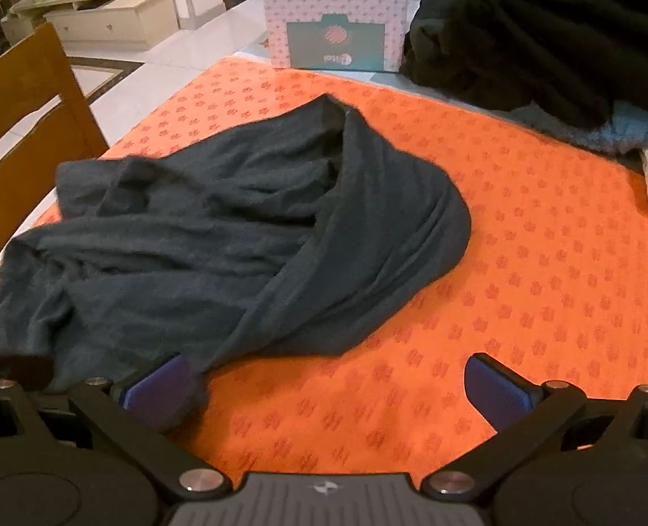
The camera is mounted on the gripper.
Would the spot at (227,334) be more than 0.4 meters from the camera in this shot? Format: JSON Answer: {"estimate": false}
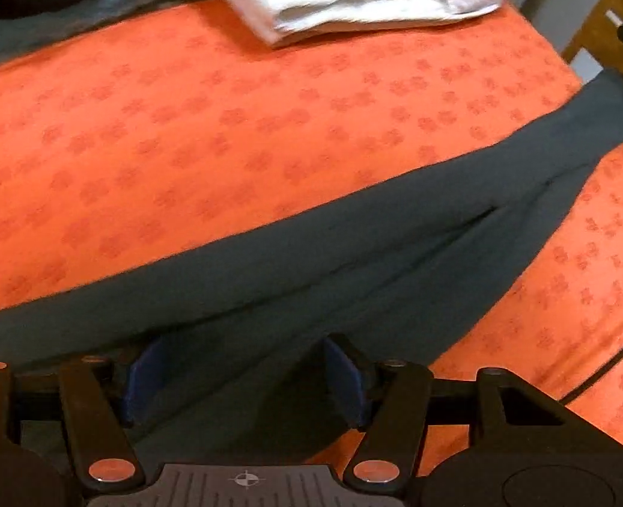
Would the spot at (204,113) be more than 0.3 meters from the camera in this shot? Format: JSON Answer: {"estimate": false}
